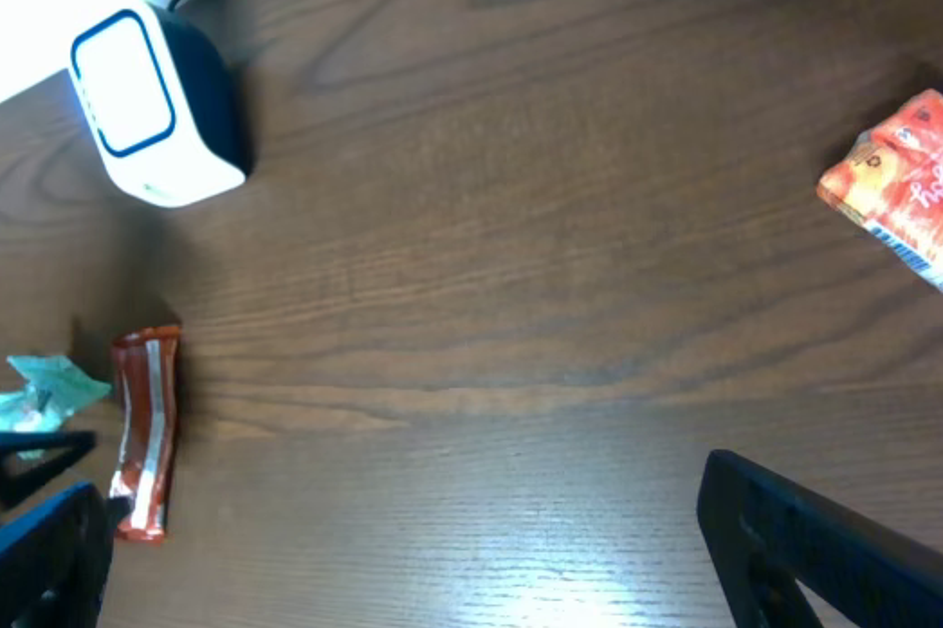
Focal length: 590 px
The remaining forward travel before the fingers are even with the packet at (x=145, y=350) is 33 cm.
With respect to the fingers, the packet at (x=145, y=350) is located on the left.
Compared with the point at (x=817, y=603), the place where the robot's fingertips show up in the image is higher.
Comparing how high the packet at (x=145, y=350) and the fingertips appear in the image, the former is higher.
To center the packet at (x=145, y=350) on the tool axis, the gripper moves 19 cm to the left and 16 cm down.
